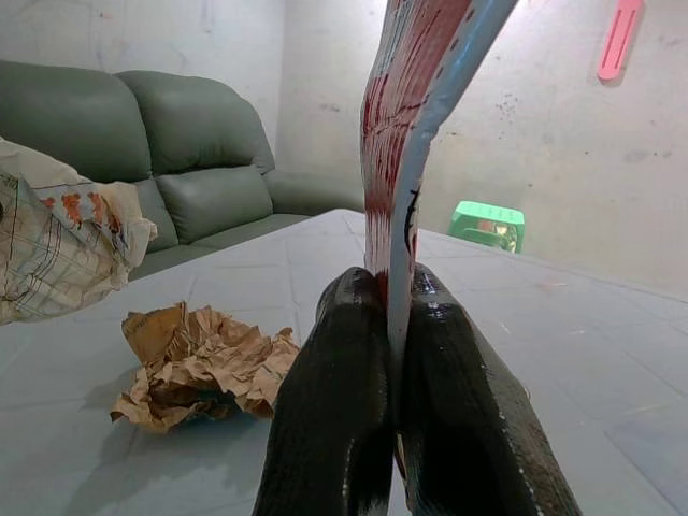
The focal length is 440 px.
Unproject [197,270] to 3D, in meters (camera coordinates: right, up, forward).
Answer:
(-0.178, -0.020, 0.533)

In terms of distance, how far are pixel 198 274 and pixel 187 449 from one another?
0.282m

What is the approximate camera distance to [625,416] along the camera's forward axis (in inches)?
13.85

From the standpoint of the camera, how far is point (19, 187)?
0.177 m

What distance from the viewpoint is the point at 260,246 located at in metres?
0.646

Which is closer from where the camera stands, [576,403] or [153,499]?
[153,499]

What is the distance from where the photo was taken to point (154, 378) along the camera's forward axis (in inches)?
11.25

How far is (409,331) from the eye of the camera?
2.71 inches

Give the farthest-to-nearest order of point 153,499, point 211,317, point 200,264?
point 200,264, point 211,317, point 153,499

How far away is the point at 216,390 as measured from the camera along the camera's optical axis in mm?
295

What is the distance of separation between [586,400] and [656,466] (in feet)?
0.227

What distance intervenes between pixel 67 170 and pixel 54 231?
0.095 ft

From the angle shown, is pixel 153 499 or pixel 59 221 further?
pixel 153 499

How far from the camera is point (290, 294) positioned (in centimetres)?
49.5

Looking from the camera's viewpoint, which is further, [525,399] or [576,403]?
[576,403]

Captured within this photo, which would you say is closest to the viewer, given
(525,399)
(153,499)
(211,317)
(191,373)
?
(525,399)

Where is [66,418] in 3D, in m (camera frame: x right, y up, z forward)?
(-0.180, -0.107, 0.283)

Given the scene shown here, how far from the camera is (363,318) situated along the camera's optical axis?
6.7 cm

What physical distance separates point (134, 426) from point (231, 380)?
6.8 cm

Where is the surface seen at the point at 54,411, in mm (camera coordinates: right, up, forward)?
(-192, -104, 290)

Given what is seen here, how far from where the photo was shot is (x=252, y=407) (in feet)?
0.903

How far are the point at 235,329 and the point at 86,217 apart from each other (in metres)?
0.177

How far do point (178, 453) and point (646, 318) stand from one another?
0.554m
